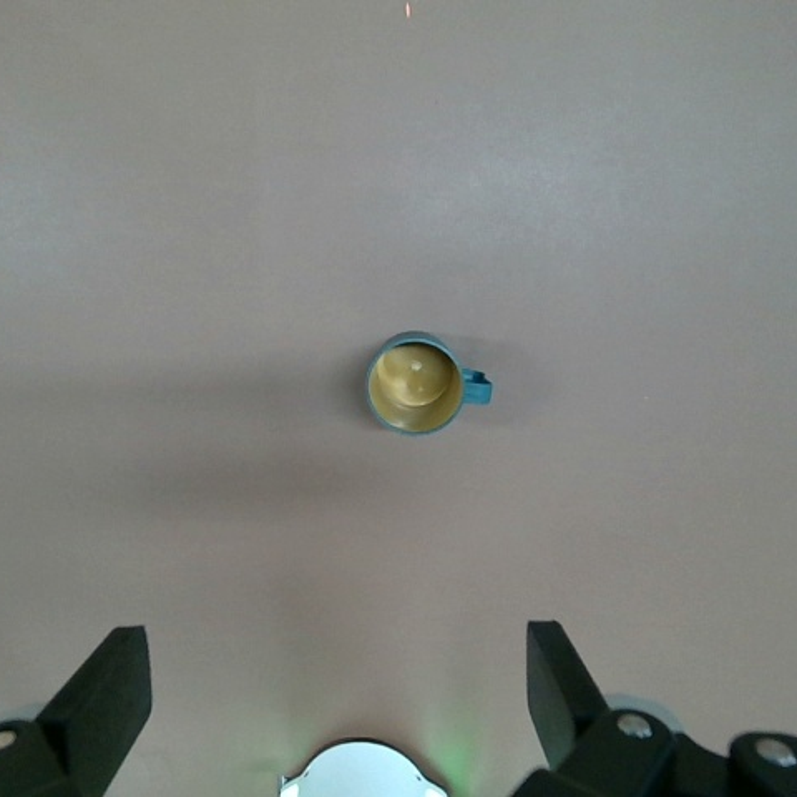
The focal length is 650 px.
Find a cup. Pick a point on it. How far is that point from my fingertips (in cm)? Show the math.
Where the fingertips would meet: at (338, 635), depth ≈ 16.4 cm
Cup: at (419, 386), depth ≈ 62.2 cm
Ahead = object depth − fingertip depth = 62.2 − 16.4 = 45.8 cm
Right of the fingertips ≈ 4.8 cm
Down from the fingertips ≈ -7.4 cm
Distance = √(ahead² + right² + down²) = √(45.8² + 4.8² + (-7.4)²) = 46.6 cm
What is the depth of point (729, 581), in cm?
64.9
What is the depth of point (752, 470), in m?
0.624
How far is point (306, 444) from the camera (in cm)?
64.8
